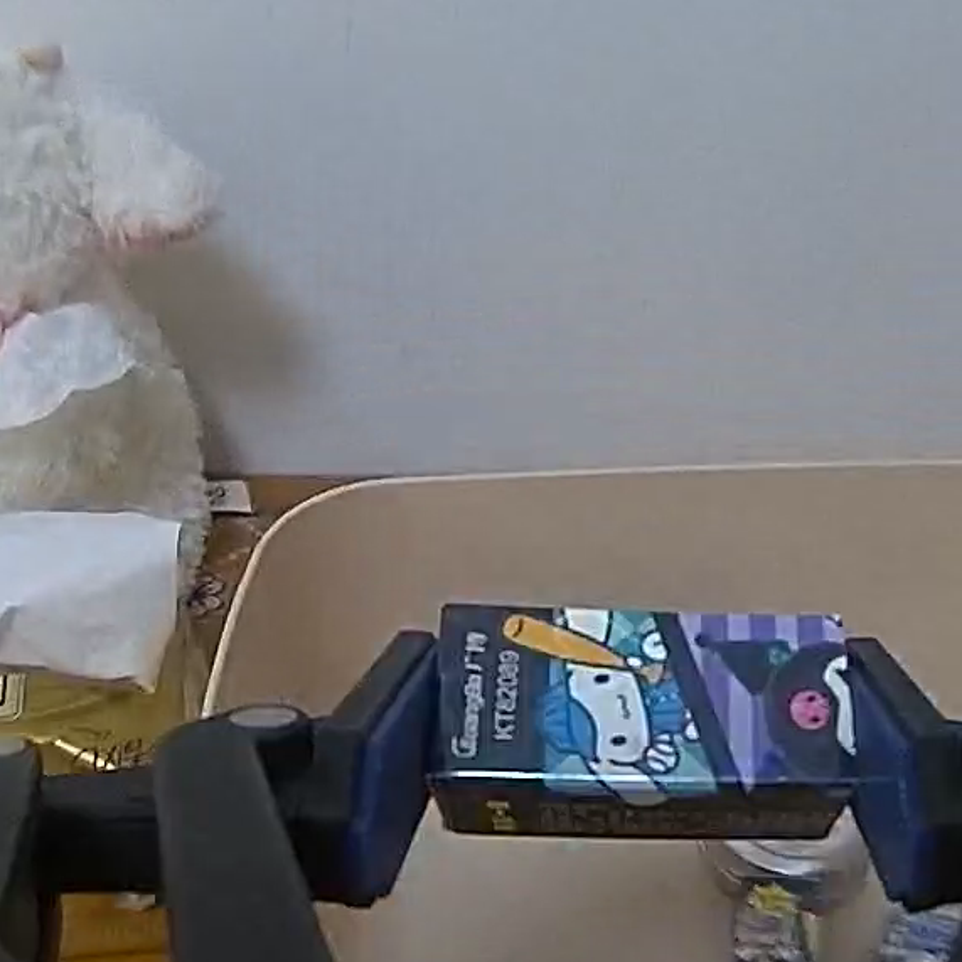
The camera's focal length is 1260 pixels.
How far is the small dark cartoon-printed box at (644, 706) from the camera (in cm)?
14.7
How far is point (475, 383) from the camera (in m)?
0.551
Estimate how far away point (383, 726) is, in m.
0.119
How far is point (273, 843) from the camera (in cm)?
8.2
